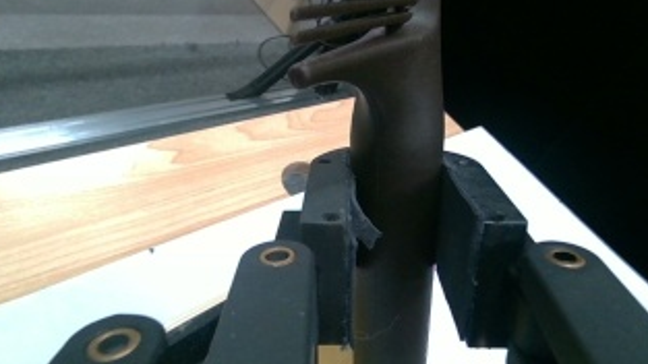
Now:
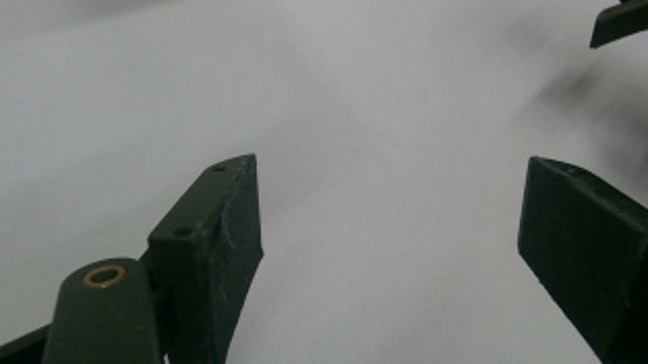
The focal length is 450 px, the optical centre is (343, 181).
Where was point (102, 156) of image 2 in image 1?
out of view
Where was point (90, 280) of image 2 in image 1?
on the gripper
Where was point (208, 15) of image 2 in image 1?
out of view
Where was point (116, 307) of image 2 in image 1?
on the gripper
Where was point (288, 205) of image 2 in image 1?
out of view
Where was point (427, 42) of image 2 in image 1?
out of view
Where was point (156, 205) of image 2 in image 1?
out of view
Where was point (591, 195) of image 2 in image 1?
on the gripper
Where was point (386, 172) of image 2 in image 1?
out of view
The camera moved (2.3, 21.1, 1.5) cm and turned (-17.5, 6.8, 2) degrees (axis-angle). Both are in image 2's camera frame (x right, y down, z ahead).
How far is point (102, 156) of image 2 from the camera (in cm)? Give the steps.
Match in image 1: out of view, so can't triangulate
Depth by eye ≈ 15.6 cm
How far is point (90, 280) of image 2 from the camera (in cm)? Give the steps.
Match in image 1: it moves with the camera, so can't triangulate
Depth by eye ≈ 6.8 cm
